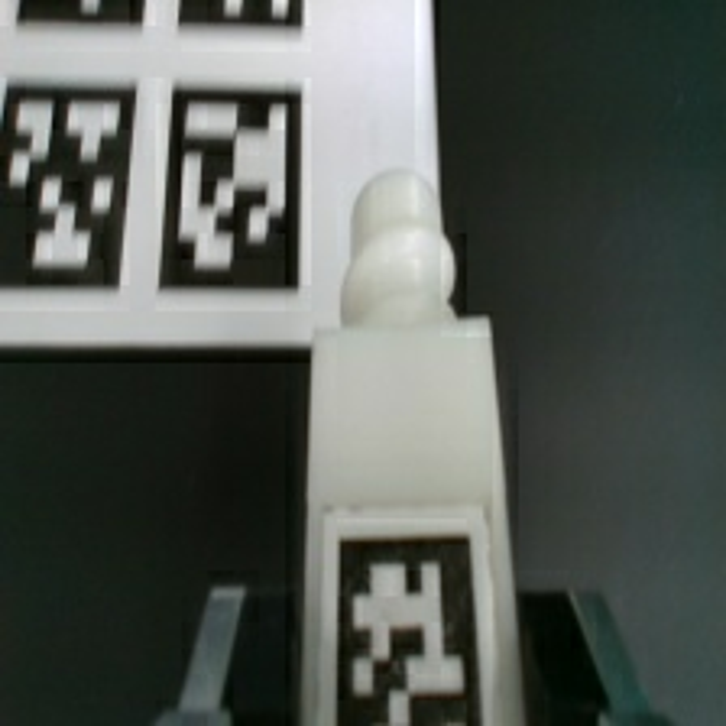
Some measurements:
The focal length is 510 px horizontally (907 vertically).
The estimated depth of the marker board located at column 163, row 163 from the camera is 19 cm.
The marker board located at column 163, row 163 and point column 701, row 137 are 20 cm apart.
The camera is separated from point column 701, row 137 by 19 cm.
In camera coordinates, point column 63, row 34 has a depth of 19 cm.
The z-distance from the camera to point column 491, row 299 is 18 cm.
